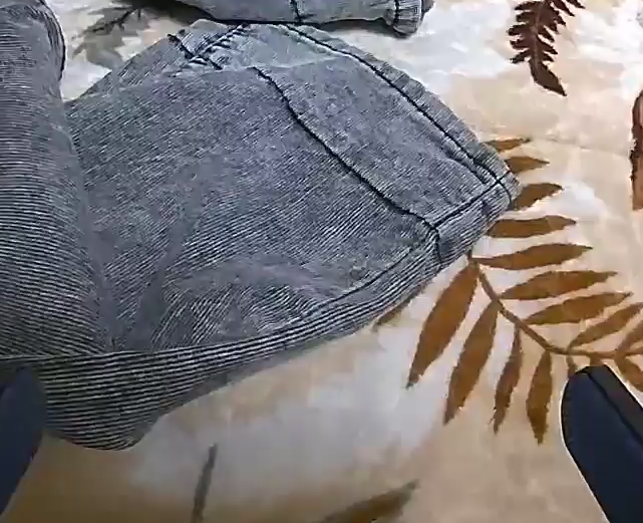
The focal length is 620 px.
Question: Could you estimate how far the spot at (115, 482) is from the camera (cm)?
Answer: Maybe 18.5 centimetres.

Question: What's the 3D distance the spot at (115, 482) to the spot at (310, 3) (cm)?
Answer: Straight line: 23.1 centimetres.

Question: Can you tell if the spot at (67, 485) is more than 10 centimetres away from the camera?
Answer: yes

Question: From the camera's viewpoint, is the spot at (614, 407) closer in than the spot at (168, 376)?
Answer: yes

